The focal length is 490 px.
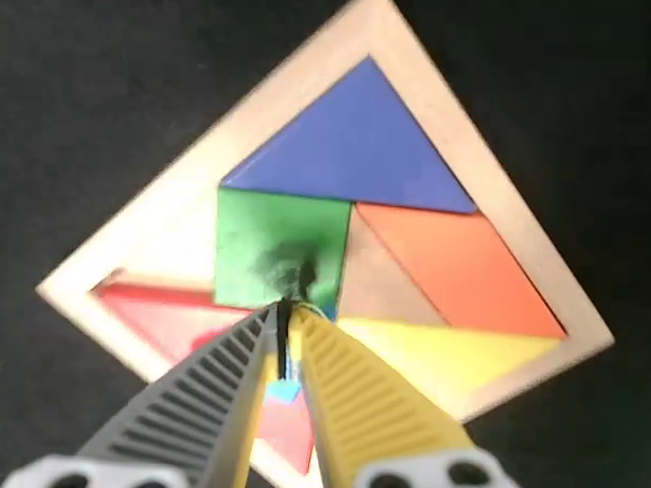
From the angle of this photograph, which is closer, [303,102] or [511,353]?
[303,102]

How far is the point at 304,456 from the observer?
164 mm

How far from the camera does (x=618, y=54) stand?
11.1 centimetres

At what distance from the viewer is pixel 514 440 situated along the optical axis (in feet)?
0.547

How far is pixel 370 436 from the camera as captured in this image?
8.4cm

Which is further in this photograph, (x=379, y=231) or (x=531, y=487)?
(x=531, y=487)

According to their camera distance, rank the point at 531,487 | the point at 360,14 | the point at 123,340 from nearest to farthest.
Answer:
the point at 360,14 < the point at 123,340 < the point at 531,487

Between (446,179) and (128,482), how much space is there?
94 mm

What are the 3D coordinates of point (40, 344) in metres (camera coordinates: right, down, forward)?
(-0.091, 0.032, 0.155)

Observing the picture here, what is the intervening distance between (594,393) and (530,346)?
3.2cm

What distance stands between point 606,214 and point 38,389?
0.182 metres

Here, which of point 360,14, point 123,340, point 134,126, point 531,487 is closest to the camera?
point 360,14

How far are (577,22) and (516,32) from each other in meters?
0.013

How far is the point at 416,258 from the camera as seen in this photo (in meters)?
0.132

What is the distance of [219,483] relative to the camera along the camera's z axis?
0.078 metres

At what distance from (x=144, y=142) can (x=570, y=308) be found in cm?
12.4

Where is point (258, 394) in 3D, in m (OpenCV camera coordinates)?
(-0.015, 0.033, 0.107)

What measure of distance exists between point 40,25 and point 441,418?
12.1 centimetres

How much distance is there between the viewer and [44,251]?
5.48 inches

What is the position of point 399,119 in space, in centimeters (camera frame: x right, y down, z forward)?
(1.7, -2.9, 11.6)

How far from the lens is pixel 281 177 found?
0.121m

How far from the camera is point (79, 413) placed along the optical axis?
16.7 centimetres

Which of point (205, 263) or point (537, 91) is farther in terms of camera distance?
point (205, 263)
